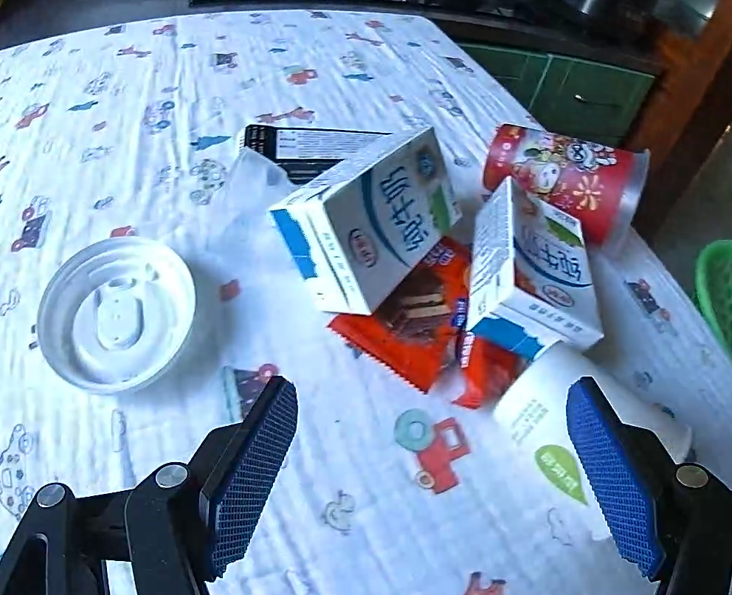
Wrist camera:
[request] How far into the scene is the black flat packet located at [311, 148], counting from the camera in m? Tell me briefly.
[reply] The camera is 0.318 m from the black flat packet located at [311, 148].
[request] The orange snack wrapper located at [415, 323] or the green label located at [561, 473], which one's closer? Tell me briefly.
[reply] The closer one is the green label.
[request] the depth at the round white plastic lid located at [116, 317] in m? Tell me briefly.
[reply] Somewhere near 0.226 m.
[request] So how far away from us is the red printed paper cup located at [566, 179] in this picture in m? Tell me briefly.
[reply] 0.289 m.
